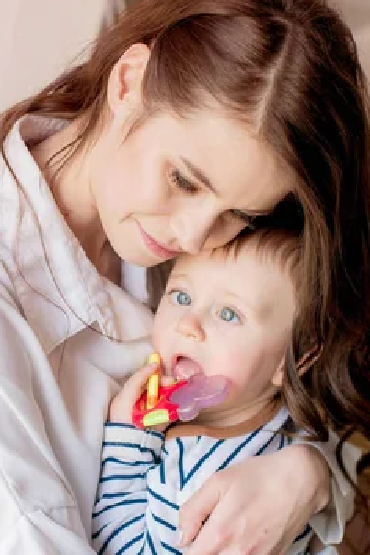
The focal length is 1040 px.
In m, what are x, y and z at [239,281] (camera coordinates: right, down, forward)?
(0.05, 0.00, 1.04)

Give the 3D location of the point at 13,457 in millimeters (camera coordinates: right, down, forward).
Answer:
(-148, 155, 889)

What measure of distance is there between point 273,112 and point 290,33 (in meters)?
0.08

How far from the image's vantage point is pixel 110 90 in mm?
1016

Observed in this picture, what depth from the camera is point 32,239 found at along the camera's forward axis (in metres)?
1.03

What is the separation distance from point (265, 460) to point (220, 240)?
9.0 inches

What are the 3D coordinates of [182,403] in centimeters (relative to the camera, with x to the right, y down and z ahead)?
(0, 12, 102)

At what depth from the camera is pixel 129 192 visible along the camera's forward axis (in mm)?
982

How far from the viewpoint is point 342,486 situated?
1140 millimetres

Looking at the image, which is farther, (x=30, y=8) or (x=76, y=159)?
(x=30, y=8)

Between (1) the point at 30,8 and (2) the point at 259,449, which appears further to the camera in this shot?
(1) the point at 30,8

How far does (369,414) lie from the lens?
1170 millimetres

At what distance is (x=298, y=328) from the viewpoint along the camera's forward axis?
108 centimetres

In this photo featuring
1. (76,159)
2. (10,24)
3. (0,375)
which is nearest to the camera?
(0,375)

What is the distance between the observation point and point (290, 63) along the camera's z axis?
37.5 inches

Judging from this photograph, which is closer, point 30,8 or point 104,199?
point 104,199

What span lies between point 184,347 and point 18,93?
1.00 meters

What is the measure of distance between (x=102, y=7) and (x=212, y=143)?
1.08 m

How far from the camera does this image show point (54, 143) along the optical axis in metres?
1.11

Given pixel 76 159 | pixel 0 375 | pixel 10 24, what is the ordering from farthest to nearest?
pixel 10 24, pixel 76 159, pixel 0 375

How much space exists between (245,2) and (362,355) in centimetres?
42

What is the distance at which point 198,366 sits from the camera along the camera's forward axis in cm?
106

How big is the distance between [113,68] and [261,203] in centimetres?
21
